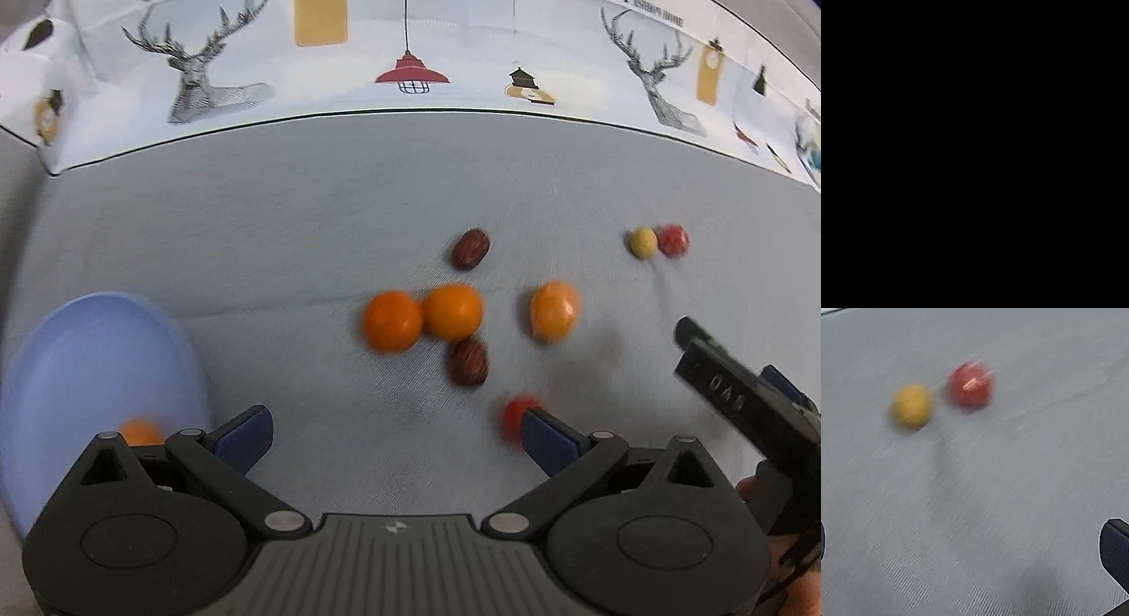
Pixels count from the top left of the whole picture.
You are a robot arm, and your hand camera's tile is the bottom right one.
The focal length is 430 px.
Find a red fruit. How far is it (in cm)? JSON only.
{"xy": [971, 386], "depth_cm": 27.3}
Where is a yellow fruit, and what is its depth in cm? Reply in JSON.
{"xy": [911, 407], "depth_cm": 26.6}
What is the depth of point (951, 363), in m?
0.319
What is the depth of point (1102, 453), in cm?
24.5
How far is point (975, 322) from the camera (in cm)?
36.3
